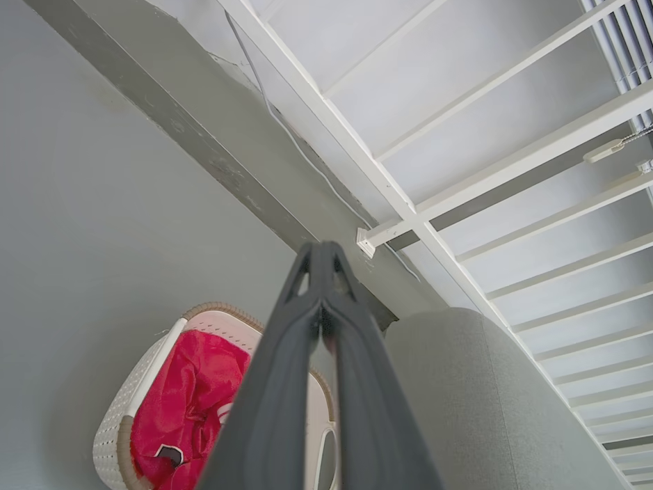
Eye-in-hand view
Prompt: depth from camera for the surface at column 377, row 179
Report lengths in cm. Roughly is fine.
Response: Roughly 80 centimetres.

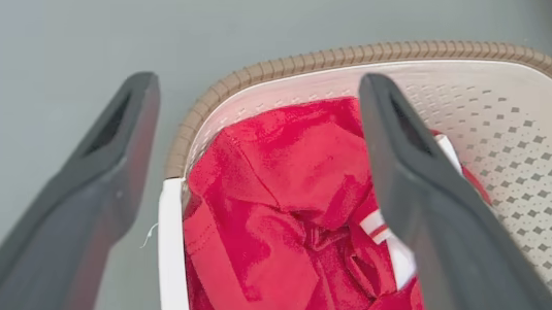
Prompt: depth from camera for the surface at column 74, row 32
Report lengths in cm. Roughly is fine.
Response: Roughly 37 centimetres.

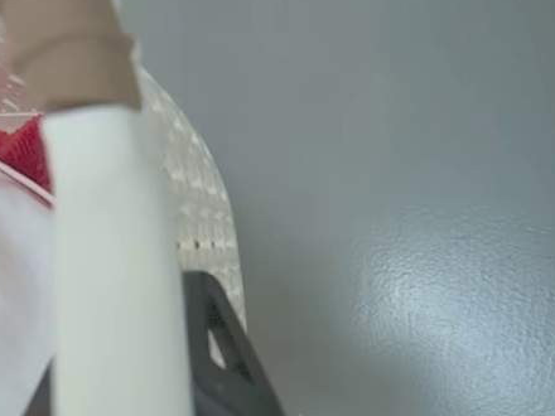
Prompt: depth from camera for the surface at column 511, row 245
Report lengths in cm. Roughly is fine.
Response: Roughly 23 centimetres.

